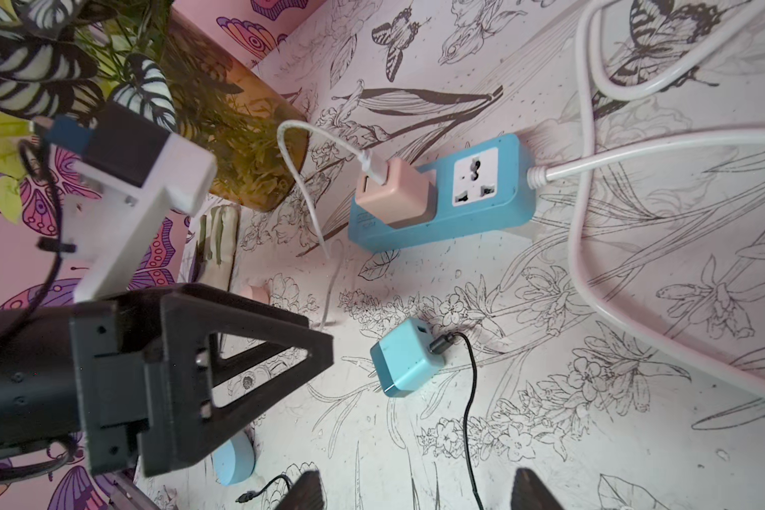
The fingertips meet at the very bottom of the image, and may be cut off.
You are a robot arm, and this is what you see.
Projected onto the approach axis, the distance from the fingertips to the power strip located at (486, 196) comes to 0.169 m.
Measured left/right from the fingertips, the power strip located at (486, 196) sits 0.045 m to the right.
In the tool frame, the up-or-down offset from the tool line to the power strip located at (486, 196) is 0.042 m up.
